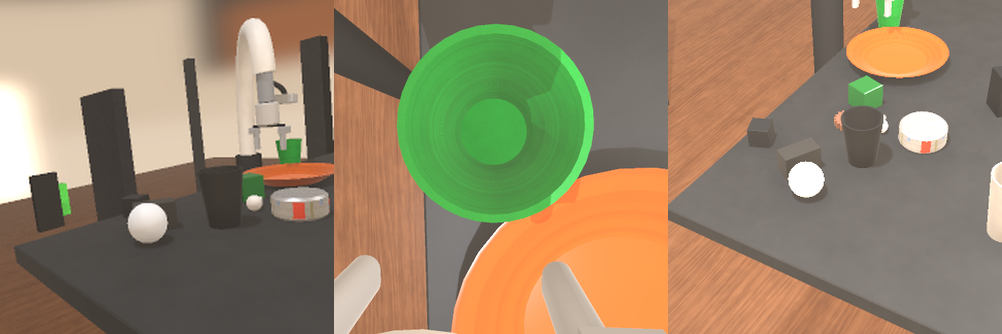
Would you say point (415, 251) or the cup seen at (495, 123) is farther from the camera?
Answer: point (415, 251)
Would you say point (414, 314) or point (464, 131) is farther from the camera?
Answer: point (414, 314)
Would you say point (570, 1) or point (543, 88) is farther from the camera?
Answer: point (570, 1)
